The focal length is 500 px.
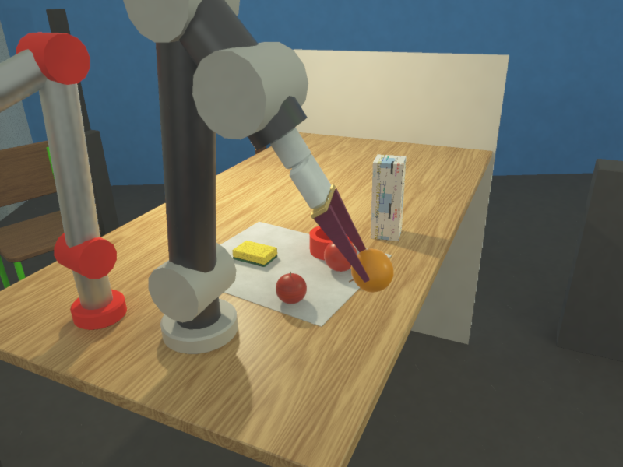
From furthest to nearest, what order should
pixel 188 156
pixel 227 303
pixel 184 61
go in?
pixel 227 303 > pixel 188 156 > pixel 184 61

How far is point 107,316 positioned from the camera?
97.1 centimetres

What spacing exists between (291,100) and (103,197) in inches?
87.96

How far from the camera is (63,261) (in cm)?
93.8

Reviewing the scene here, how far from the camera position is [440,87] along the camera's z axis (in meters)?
1.969

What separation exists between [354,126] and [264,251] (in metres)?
1.150

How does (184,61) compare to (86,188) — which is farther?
(86,188)

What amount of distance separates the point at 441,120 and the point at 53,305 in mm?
1556

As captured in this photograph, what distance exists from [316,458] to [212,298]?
0.331m

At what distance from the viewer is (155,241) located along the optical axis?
1.319 metres

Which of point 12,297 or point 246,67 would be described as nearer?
point 246,67

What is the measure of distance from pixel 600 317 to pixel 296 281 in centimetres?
178.8

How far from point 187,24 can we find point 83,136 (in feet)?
1.124

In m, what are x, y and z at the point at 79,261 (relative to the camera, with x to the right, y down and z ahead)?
(-0.415, 0.050, 0.903)

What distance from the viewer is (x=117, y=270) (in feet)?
3.887

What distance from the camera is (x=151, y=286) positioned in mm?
881

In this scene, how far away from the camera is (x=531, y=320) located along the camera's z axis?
2549mm

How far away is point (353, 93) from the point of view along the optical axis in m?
2.128

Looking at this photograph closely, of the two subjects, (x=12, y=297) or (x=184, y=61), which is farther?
(x=12, y=297)

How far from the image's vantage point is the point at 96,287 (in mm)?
961

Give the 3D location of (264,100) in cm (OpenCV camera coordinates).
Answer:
(-5.6, -15.9, 60.1)

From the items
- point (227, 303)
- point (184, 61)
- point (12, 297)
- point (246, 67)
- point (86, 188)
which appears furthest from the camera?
point (12, 297)

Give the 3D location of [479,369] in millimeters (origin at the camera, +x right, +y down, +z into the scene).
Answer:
(743, 602, 2230)
